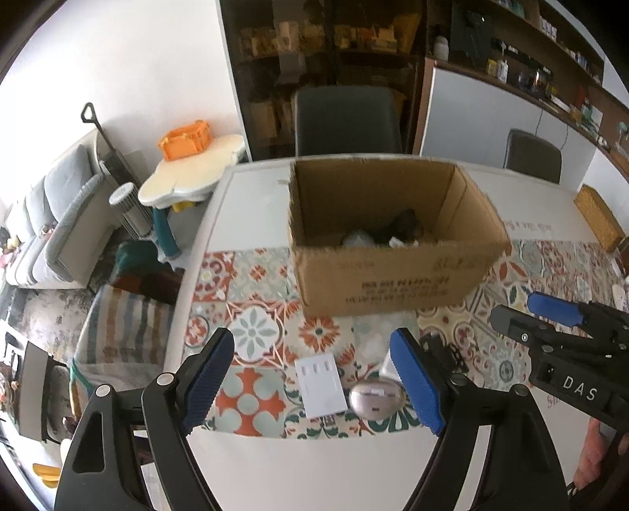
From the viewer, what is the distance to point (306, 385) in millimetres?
257

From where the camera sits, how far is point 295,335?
0.310 meters

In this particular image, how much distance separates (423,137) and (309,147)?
1.835 ft

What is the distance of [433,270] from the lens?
0.223 meters

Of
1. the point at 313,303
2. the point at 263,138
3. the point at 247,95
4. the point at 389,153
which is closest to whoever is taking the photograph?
the point at 313,303

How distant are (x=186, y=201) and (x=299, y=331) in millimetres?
1099

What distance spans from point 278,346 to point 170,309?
10.31 inches

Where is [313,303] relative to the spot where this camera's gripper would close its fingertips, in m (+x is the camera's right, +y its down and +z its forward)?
(0.002, 0.007, 0.147)

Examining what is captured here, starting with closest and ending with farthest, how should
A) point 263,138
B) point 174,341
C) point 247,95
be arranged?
point 174,341
point 247,95
point 263,138

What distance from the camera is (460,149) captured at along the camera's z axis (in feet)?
2.993

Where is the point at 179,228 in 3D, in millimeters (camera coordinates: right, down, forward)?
(-930, -269, 1500)

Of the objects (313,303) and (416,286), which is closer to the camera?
(416,286)

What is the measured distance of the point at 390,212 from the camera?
13.71 inches

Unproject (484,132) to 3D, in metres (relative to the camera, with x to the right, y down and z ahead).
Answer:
(0.831, -0.647, 0.803)

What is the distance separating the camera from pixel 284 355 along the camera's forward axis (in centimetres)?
29.5

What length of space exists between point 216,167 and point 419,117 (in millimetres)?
1007

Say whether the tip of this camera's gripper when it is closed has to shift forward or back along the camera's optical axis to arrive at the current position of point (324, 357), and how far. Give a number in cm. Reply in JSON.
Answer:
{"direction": "forward", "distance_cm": 14.4}

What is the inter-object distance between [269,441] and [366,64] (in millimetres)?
1323

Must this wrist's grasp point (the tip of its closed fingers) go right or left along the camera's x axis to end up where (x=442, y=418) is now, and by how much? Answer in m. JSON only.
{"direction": "right", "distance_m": 0.042}

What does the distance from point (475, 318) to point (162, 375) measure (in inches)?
14.90

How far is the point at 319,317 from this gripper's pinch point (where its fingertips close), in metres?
0.186

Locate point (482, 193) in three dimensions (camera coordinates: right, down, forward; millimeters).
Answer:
(210, -90, 232)

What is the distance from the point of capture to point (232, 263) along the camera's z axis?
387mm

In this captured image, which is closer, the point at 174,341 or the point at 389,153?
the point at 174,341

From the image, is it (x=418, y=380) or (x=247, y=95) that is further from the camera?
(x=247, y=95)

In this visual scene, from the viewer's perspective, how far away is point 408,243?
1.113 feet

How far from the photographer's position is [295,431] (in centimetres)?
23.7
